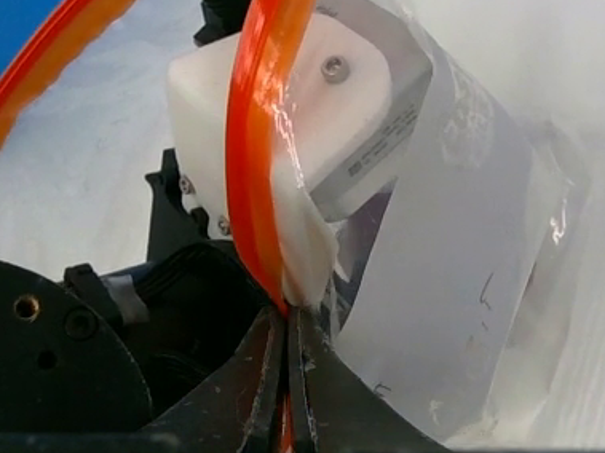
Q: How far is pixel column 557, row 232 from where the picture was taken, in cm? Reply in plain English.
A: From the viewpoint of this photo, pixel column 557, row 232 is 30.4 cm away.
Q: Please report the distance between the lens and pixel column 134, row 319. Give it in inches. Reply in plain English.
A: The camera sees pixel column 134, row 319 at a depth of 6.5 in.
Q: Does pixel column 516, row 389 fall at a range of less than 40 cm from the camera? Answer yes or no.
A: Yes
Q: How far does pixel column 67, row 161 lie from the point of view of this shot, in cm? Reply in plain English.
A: The camera sees pixel column 67, row 161 at a depth of 45.4 cm.
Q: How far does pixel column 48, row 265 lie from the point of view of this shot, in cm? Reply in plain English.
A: The distance from the camera to pixel column 48, row 265 is 44.5 cm.
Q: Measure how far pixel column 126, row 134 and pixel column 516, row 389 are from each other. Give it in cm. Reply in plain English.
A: The actual distance between pixel column 126, row 134 and pixel column 516, row 389 is close to 29.8 cm.
